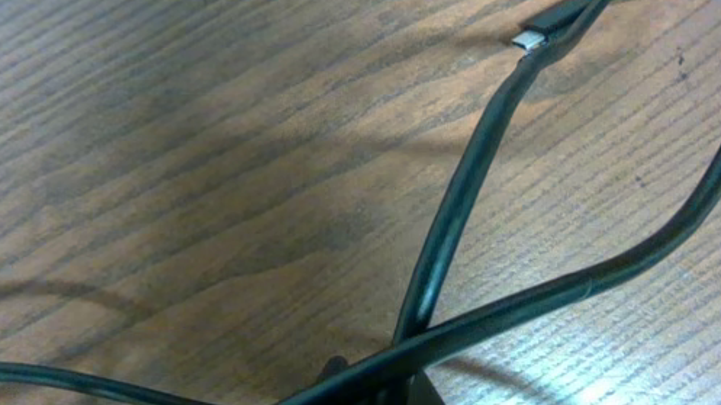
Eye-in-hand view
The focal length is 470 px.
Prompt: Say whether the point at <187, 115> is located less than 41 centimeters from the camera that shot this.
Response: yes

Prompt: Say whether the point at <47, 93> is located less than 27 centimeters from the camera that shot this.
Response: yes

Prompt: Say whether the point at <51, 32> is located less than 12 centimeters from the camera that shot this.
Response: no

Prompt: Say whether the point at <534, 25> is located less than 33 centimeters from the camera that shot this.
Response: yes

